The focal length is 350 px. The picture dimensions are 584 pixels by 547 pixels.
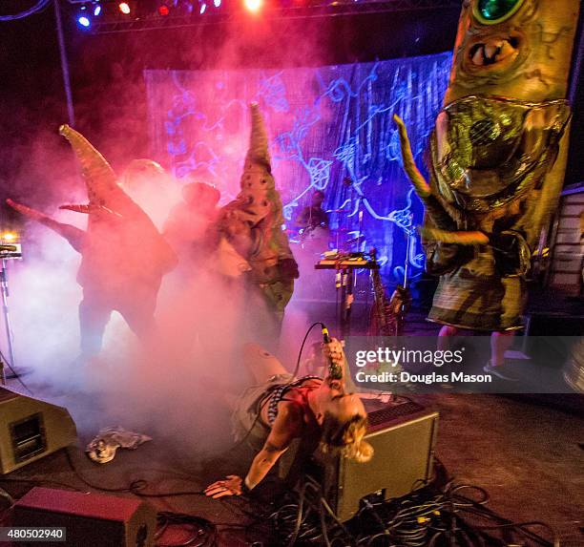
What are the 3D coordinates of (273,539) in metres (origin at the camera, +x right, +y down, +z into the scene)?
(-0.11, 1.53, 2.03)

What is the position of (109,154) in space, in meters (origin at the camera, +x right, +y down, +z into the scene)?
(-3.87, -2.52, 7.46)

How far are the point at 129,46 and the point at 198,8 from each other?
2431 mm

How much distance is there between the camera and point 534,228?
10.4ft

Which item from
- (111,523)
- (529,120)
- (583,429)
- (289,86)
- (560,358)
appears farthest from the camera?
(289,86)

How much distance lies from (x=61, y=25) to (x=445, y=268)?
768cm

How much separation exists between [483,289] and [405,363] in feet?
5.76

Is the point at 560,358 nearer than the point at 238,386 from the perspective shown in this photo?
No

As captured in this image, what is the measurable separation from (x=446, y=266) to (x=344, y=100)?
635 centimetres

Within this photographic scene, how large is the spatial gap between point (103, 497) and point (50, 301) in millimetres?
4942

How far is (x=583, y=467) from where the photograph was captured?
9.23 feet

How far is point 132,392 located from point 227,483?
2.07 metres

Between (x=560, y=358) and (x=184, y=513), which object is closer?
(x=184, y=513)

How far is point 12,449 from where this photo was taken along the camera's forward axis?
8.27ft

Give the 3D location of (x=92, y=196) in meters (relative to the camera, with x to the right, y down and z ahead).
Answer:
(-2.05, -0.79, 3.61)

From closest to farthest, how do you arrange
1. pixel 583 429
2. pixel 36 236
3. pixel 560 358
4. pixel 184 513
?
1. pixel 184 513
2. pixel 583 429
3. pixel 560 358
4. pixel 36 236

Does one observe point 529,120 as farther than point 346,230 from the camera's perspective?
No

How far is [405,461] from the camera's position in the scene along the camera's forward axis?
2.23 meters

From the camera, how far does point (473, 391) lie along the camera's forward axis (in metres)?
4.10

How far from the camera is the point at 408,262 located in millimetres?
8406

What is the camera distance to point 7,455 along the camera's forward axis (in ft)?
8.16

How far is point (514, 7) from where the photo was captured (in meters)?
2.72

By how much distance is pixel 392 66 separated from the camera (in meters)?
8.07
